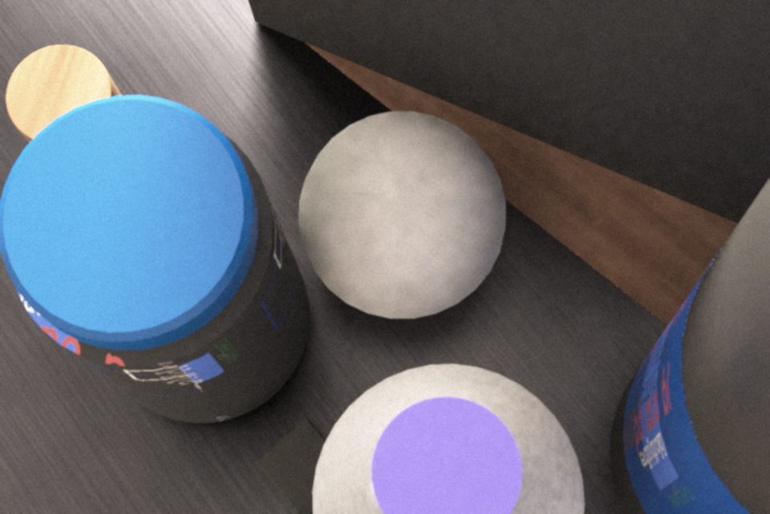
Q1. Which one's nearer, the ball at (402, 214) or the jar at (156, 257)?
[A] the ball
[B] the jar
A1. B

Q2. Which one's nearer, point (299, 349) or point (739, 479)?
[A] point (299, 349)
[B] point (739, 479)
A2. B

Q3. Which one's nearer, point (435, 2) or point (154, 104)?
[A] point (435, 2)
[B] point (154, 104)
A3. B

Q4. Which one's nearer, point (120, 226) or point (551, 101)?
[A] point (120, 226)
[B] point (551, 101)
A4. A

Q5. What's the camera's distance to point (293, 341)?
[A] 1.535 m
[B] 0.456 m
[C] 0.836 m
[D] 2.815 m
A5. B

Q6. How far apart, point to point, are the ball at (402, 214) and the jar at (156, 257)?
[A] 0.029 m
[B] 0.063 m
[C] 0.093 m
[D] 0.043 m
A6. C

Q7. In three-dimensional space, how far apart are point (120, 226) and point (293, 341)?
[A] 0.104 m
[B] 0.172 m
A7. A

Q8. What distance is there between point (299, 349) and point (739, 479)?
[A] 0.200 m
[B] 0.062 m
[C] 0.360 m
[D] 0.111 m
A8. A

